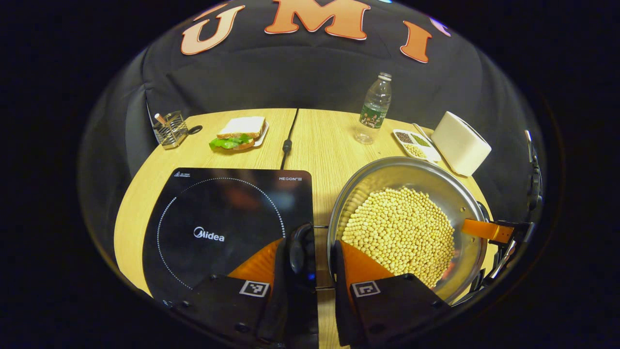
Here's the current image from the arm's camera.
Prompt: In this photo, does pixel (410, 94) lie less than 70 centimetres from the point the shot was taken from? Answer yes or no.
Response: yes

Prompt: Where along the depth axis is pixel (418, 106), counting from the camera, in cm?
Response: About 43.8 centimetres from the camera.

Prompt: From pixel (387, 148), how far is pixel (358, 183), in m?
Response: I'd say 0.279 metres.

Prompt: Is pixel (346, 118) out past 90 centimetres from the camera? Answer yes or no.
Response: no

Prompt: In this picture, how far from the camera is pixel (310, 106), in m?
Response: The camera is 0.572 metres from pixel (310, 106).

